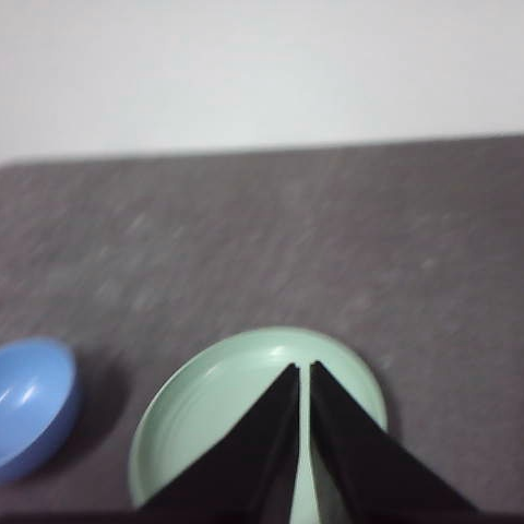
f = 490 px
In the pointing direction, the distance still to close between the jaws and the green plate at pixel (217, 414) is 24.4cm.
With respect to the fingers, the green plate at pixel (217, 414) is located on the left.
